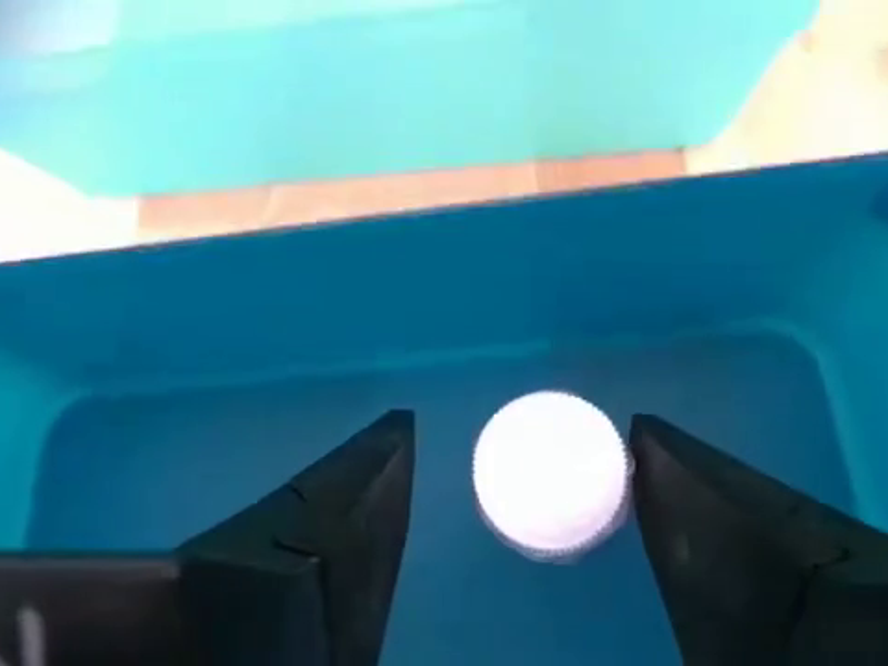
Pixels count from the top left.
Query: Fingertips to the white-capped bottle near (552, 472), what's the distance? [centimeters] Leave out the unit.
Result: 1.1
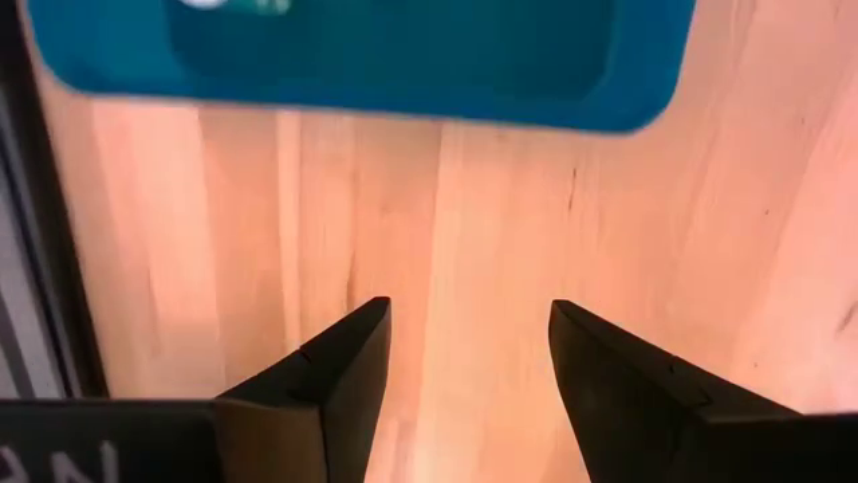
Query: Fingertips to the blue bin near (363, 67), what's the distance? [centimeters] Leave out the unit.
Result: 17.3
